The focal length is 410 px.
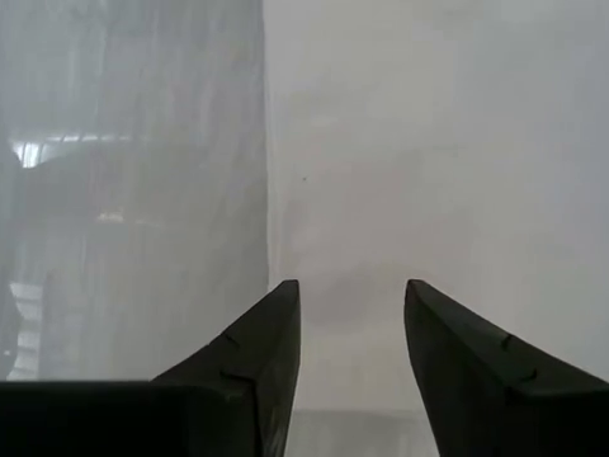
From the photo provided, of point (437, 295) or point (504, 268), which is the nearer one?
point (437, 295)

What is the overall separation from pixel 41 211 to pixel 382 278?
0.540ft

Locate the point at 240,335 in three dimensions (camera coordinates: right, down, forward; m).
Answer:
(-0.011, 0.019, 0.073)

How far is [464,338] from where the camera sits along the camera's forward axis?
0.07 metres

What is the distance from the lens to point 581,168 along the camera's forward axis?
5.64 inches

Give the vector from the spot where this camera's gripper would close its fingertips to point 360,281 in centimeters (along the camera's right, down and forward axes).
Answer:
(1.0, 0.2, 5.2)

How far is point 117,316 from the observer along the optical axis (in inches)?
7.31

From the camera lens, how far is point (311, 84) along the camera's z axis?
0.17 meters

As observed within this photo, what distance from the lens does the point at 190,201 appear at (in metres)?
0.18

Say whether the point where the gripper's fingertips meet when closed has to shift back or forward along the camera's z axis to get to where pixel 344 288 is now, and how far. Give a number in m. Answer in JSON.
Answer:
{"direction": "forward", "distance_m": 0.053}

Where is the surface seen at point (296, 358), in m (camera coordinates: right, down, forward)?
(-0.002, 0.030, 0.094)

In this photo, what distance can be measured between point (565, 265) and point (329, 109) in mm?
106

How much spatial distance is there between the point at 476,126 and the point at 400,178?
0.03m

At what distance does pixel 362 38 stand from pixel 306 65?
0.02 meters

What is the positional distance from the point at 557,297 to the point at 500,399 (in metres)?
0.11

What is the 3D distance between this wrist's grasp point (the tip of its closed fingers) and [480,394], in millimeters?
47

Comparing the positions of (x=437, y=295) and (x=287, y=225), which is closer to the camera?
(x=437, y=295)

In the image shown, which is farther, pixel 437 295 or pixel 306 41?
pixel 306 41

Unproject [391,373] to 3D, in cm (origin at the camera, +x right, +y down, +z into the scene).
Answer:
(3.4, 5.6, 15.7)

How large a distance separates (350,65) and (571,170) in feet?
0.30

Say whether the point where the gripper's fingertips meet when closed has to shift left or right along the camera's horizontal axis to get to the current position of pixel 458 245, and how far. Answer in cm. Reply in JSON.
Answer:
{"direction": "right", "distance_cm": 4.6}

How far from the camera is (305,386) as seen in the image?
0.16 metres

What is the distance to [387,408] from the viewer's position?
0.16 metres

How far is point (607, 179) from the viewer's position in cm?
14.1

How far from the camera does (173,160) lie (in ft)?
0.59
